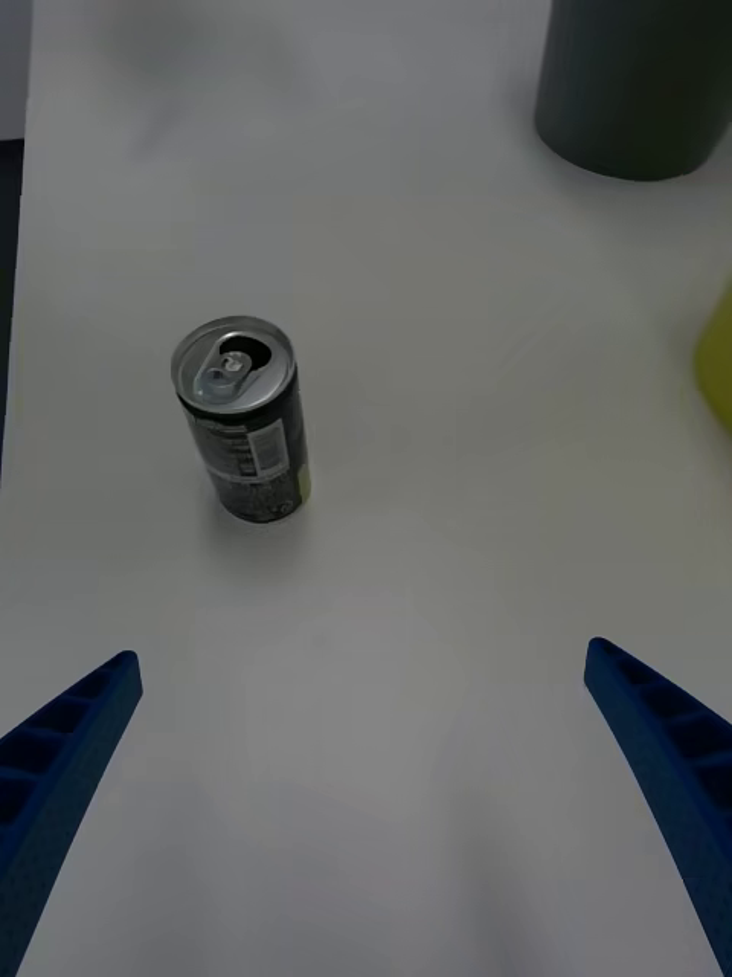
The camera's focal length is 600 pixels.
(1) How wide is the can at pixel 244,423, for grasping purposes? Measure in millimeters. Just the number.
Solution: 49
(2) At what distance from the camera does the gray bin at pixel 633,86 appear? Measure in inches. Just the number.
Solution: 16.6
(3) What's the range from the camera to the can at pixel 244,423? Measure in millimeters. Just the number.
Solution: 242
